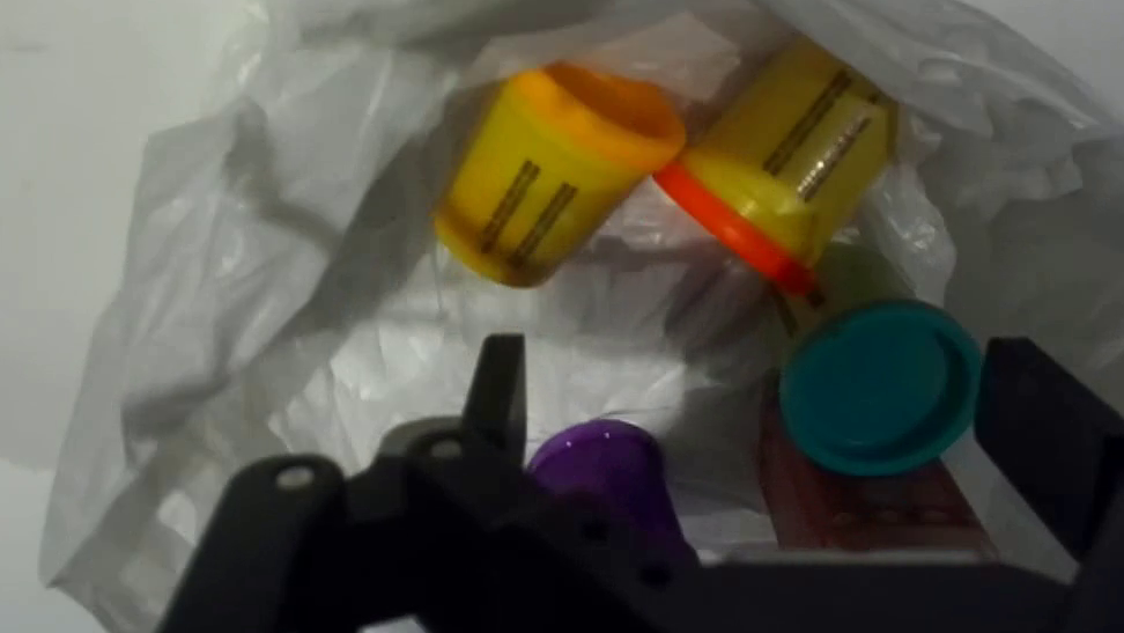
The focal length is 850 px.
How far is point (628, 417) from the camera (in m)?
0.279
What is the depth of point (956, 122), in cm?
18.8
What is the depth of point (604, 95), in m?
0.198
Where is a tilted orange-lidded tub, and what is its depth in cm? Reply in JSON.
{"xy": [514, 191], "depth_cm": 20.5}
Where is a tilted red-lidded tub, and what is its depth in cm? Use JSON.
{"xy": [793, 145], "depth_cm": 20.3}
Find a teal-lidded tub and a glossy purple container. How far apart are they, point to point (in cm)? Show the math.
Teal-lidded tub: at (880, 391), depth ≈ 22.2 cm
Glossy purple container: at (604, 462), depth ≈ 26.5 cm
Difference in the image plane ≈ 7.8 cm
Depth difference = 26.5 − 22.2 = 4.3 cm
Distance = √(difference in the image plane² + depth difference²) = √(7.8² + 4.3²) = 8.9 cm
